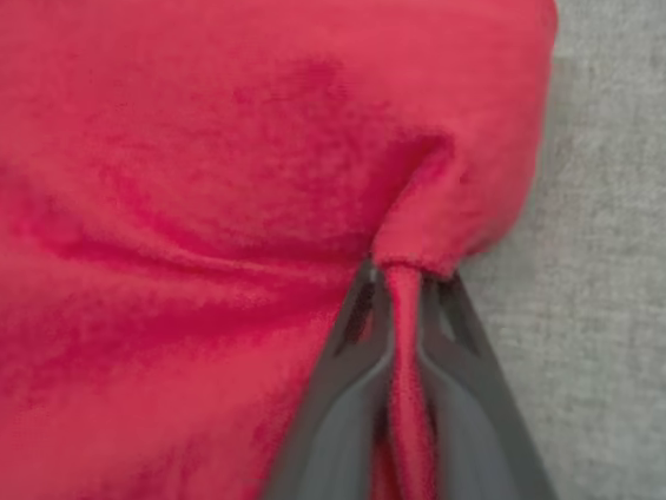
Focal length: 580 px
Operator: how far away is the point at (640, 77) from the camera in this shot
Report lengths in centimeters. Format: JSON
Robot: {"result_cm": 11.1}
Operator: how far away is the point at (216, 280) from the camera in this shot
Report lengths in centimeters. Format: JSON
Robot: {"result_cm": 10.4}
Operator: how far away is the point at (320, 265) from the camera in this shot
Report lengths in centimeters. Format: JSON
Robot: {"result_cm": 10.2}
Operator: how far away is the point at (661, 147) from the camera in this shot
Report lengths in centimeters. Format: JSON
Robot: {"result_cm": 10.3}
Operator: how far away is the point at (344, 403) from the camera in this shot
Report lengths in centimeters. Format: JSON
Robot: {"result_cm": 7.3}
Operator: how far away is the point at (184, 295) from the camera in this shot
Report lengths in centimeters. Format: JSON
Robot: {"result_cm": 10.2}
